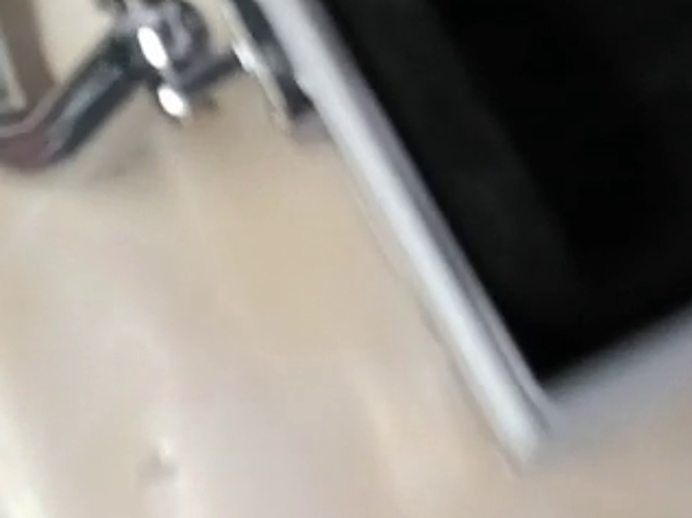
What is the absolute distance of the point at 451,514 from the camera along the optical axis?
0.414ft

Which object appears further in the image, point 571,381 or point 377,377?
point 377,377

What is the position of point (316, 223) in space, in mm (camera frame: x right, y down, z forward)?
(-4, -4, 133)

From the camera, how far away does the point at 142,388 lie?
0.428 feet

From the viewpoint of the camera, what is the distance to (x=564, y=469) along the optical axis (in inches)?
4.97

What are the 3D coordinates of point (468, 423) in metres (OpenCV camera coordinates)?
(0.014, 0.019, 0.128)

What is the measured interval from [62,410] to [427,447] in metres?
0.044

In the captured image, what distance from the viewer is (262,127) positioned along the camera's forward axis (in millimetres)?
135

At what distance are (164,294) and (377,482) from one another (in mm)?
34

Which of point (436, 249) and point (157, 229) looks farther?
point (157, 229)

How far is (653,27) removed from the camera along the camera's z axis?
0.126m

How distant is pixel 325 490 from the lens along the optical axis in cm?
12.7

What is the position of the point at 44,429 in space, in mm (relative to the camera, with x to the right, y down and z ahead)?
(-36, 20, 130)

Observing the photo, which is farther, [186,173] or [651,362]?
[186,173]

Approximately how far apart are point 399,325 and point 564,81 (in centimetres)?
3.4

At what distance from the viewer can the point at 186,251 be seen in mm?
133

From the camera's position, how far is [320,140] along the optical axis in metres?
0.134

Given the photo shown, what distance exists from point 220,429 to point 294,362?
0.012m

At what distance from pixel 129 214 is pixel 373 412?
38mm

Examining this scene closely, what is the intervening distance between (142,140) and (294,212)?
21 millimetres

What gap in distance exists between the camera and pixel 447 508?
0.414 feet
